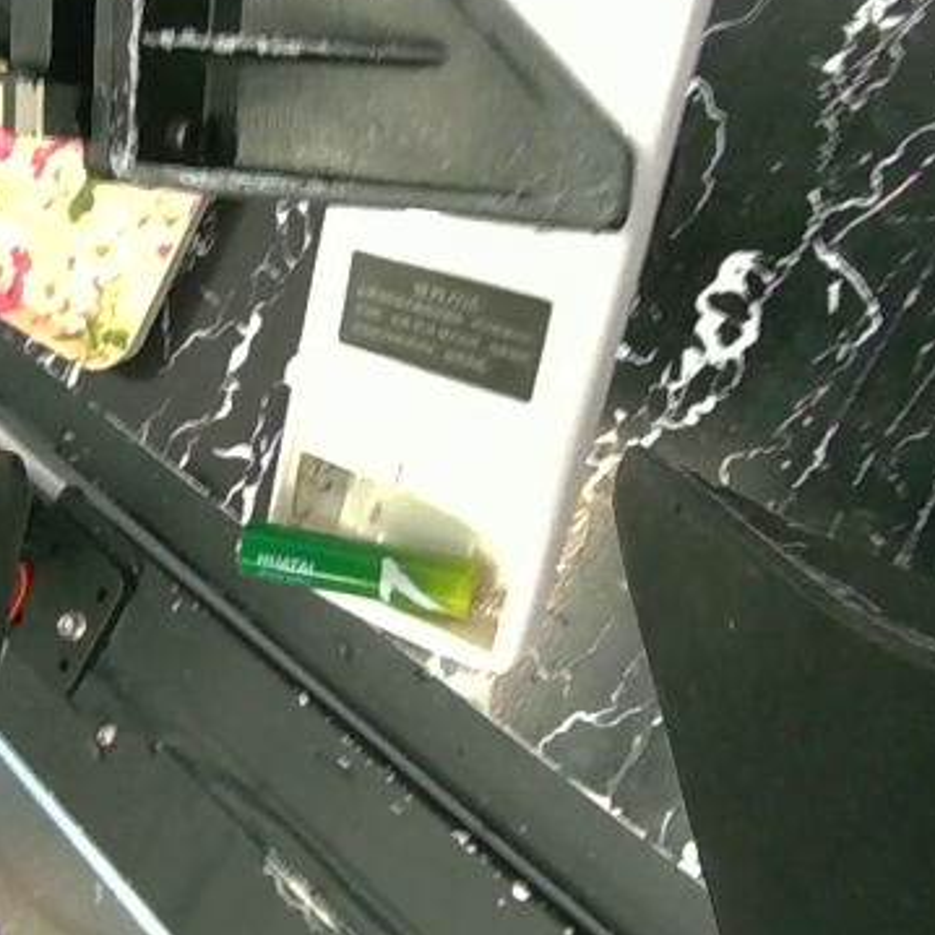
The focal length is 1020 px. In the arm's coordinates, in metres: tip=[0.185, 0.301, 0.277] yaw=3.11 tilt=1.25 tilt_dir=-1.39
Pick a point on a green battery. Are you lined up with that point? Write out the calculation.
Green battery: pixel (415, 582)
Where the gripper would land if it went straight down: (431, 510)
Offset right in the image ≈ -0.005 m
Offset up in the image ≈ -0.012 m
Image right, in the arm's axes = (cos(yaw), sin(yaw)) = (cos(3.11), sin(3.11)) = (-1.000, 0.032)
Image up, in the arm's axes = (-sin(yaw), cos(yaw)) = (-0.032, -1.000)
Move = offset right · image right + offset up · image up = -0.005 · (-1.000, 0.032) + (-0.012) · (-0.032, -1.000) = (0.005, 0.012) m
New position = tip + move = (0.185, 0.301) + (0.005, 0.012) = (0.190, 0.313) m
Length of the move = √(0.005² + 0.012²) = 0.013 m
Lined up (within 0.02 m)? 0.013 < 0.02, so yes
